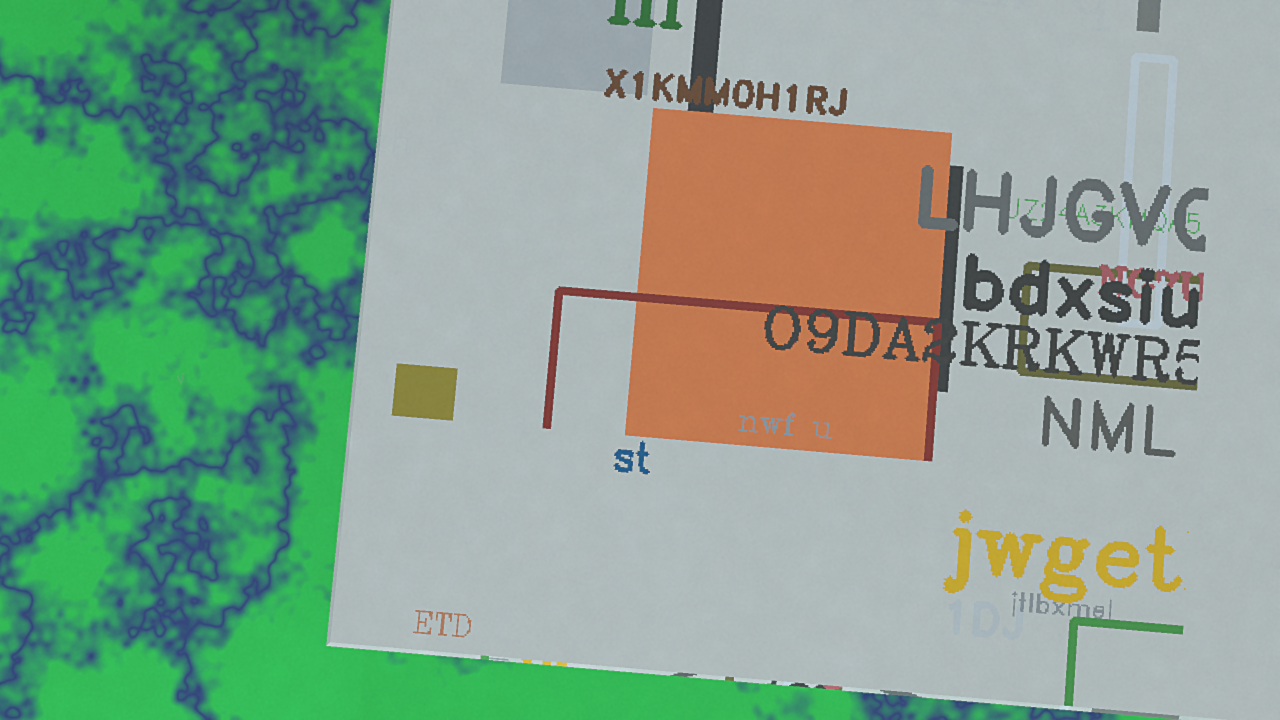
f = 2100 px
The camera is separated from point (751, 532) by 16.4 inches.
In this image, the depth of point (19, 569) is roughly 18.7 inches.
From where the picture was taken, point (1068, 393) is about 16.6 inches away.
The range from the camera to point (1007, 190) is 16.7 inches.
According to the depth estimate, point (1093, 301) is 16.6 inches from the camera.
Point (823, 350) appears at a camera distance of 16.6 inches.
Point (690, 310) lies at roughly 16.6 inches from the camera.
